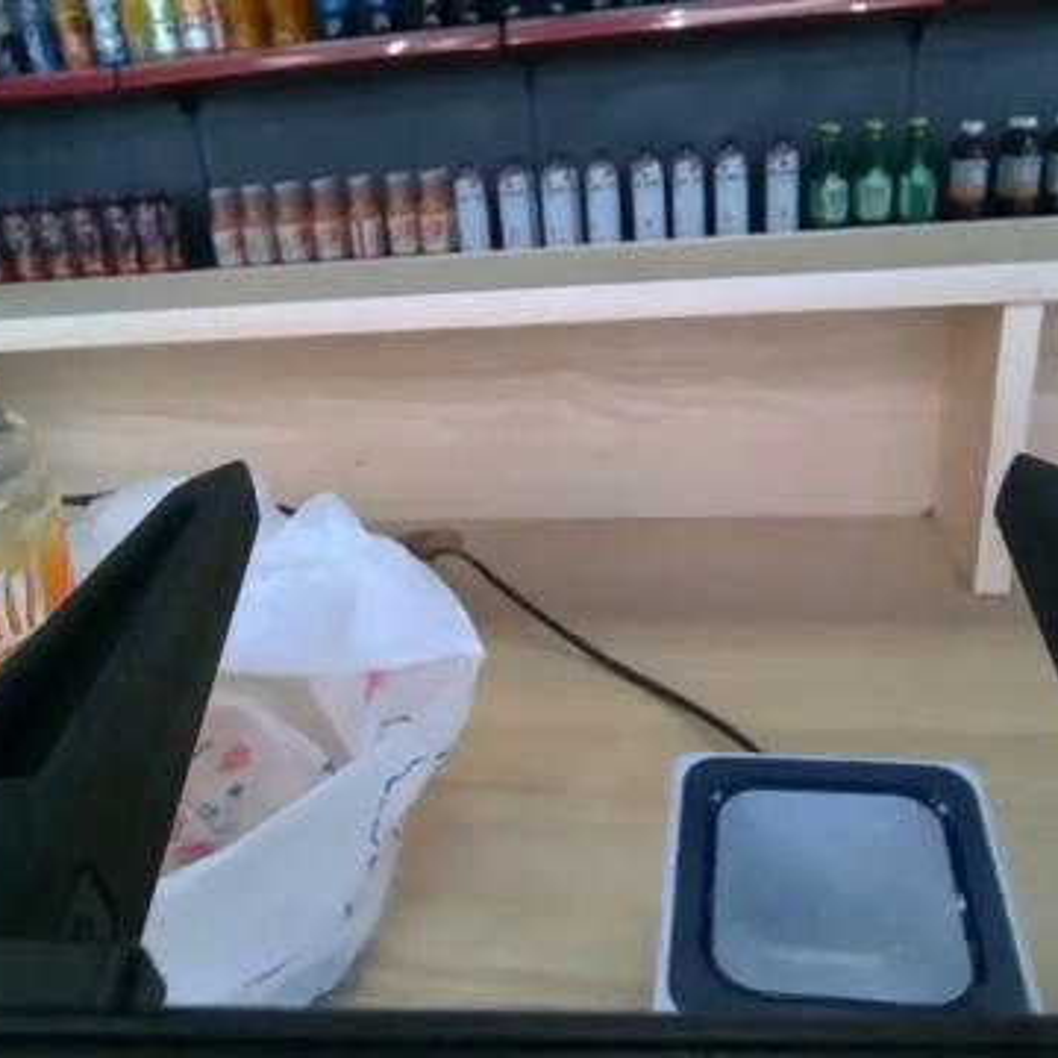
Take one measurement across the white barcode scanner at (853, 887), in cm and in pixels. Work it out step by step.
Real size ~ 9.2 cm
Opposite edges: (665, 883), (1006, 892)
Apparent size = sqrt((1006 - 665)**2 + (892 - 883)**2) = 341 px
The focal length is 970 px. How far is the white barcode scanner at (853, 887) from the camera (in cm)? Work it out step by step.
Distance = focal length * real size / apparent size = 970 * 9.2 / 341 = 26.2 cm
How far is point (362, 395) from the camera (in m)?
0.645
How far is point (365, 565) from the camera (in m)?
0.382
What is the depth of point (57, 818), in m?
0.072
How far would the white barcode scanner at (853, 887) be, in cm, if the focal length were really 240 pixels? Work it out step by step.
Distance = focal length * real size / apparent size = 240 * 9.2 / 341 = 6.5 cm
